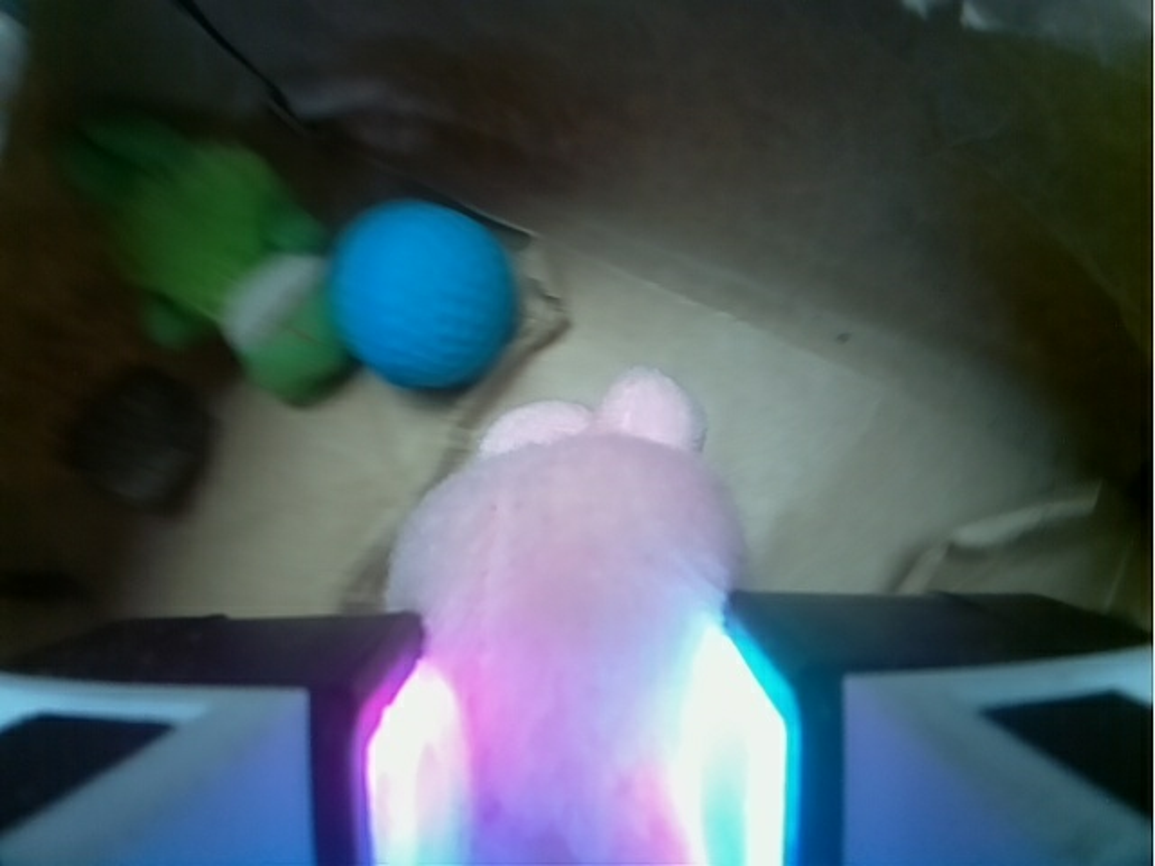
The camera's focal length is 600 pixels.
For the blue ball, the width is 4 cm.
